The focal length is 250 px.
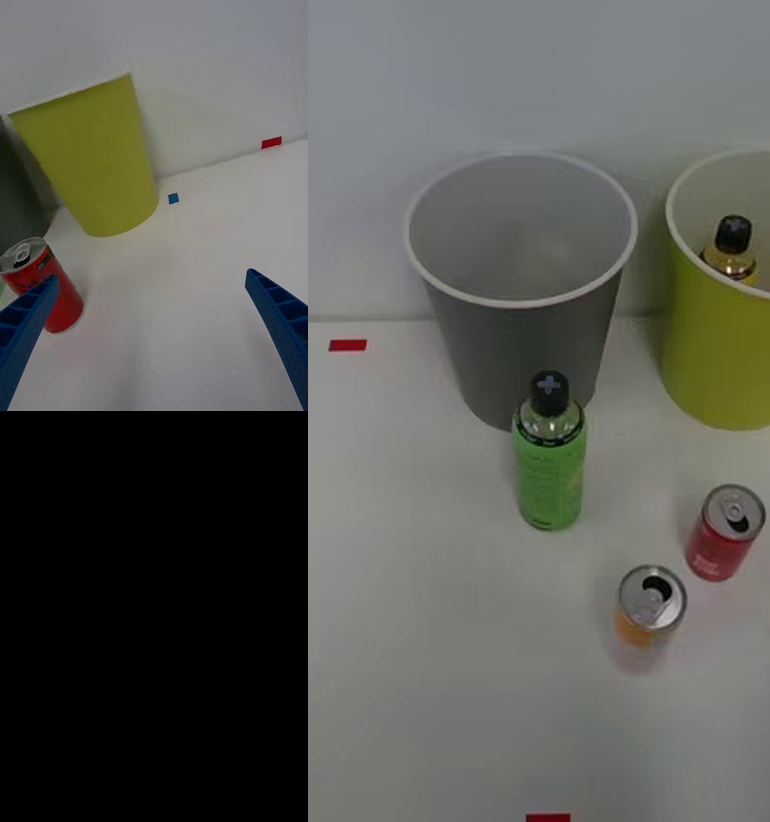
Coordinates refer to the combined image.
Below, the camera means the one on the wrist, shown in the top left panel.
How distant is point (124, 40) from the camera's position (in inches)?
17.16

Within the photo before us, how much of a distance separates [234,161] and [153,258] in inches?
12.53

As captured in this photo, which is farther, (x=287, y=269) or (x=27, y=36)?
(x=27, y=36)

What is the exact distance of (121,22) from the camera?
0.422 m

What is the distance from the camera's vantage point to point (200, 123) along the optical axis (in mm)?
523

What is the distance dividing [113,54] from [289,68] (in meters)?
0.335

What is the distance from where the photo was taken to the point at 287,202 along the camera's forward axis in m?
0.380

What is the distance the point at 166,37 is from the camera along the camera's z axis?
43.8cm

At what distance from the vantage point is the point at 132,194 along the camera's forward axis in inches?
16.16

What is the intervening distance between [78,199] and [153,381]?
0.889 feet

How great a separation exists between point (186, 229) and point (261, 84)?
1.099 ft

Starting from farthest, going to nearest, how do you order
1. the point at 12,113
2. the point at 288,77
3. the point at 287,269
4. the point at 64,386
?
1. the point at 288,77
2. the point at 12,113
3. the point at 287,269
4. the point at 64,386

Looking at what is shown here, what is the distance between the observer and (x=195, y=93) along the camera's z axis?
1.613 ft

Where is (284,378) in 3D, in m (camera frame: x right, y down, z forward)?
(0.104, 0.135, 0.196)

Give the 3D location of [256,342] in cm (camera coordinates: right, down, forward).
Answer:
(9.3, 12.2, 22.4)

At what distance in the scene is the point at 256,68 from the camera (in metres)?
0.475

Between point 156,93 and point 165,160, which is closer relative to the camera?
point 156,93

